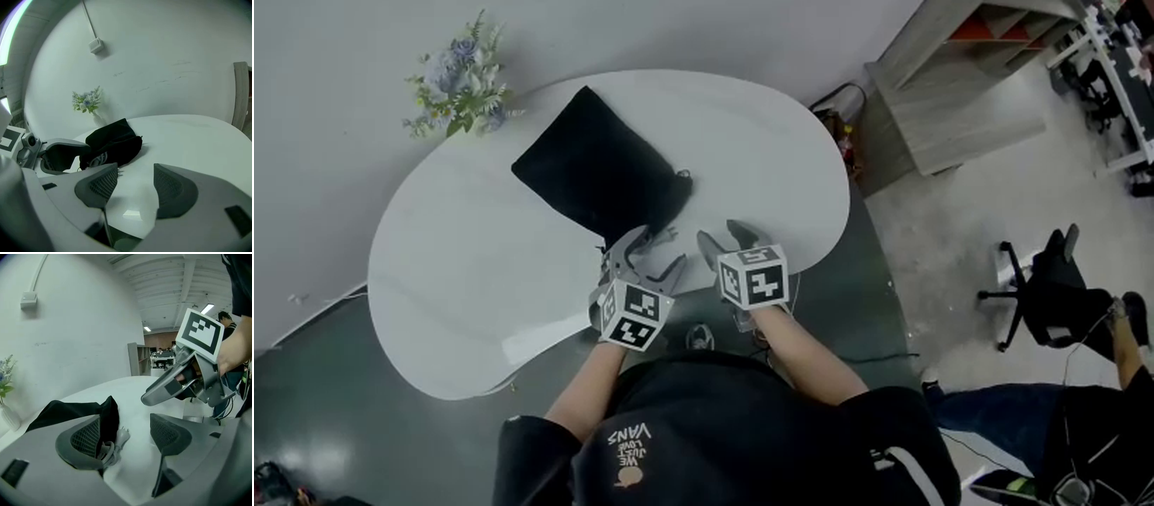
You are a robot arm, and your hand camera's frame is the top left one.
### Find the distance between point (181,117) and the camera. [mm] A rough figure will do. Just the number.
311

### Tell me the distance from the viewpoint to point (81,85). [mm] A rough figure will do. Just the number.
539

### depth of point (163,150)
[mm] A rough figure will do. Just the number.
194

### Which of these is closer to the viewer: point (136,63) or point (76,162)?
point (76,162)

